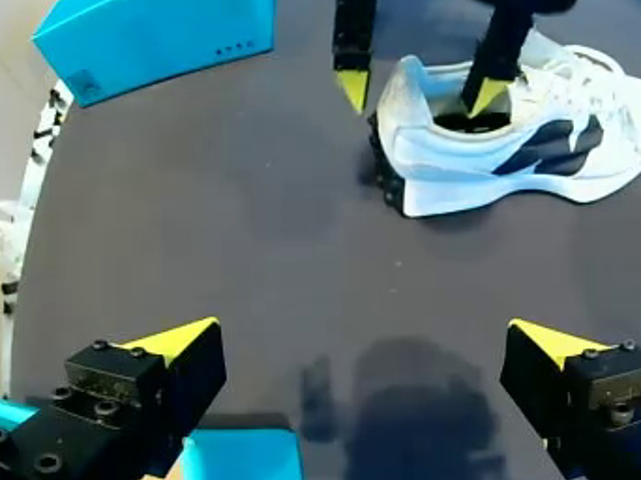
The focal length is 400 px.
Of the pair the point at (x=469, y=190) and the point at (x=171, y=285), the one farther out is the point at (x=171, y=285).
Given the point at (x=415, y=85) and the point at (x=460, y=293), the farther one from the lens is the point at (x=460, y=293).
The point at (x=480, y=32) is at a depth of 15.5in.
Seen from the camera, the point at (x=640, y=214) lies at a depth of 10.6in.
